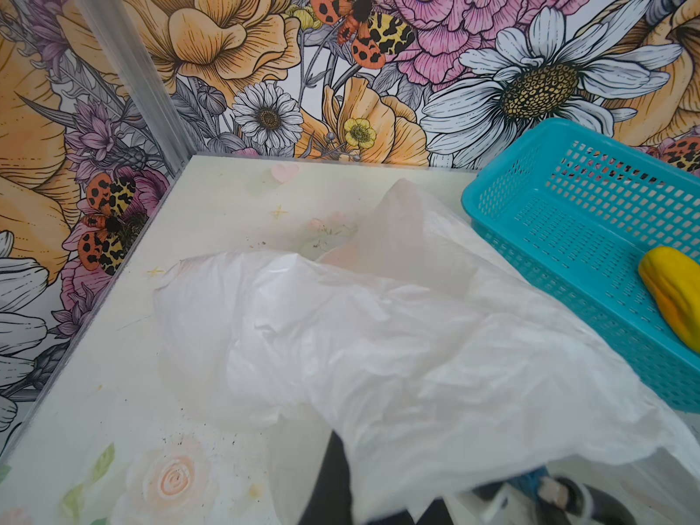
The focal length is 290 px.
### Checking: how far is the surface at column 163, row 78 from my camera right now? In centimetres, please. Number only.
50.0

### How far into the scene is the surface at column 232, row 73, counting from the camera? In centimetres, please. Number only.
48.0

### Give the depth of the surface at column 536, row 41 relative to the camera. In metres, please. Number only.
0.392

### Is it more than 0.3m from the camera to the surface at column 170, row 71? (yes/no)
Yes

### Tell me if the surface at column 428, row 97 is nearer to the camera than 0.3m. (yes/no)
No

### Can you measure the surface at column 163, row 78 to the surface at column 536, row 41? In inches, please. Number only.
23.0

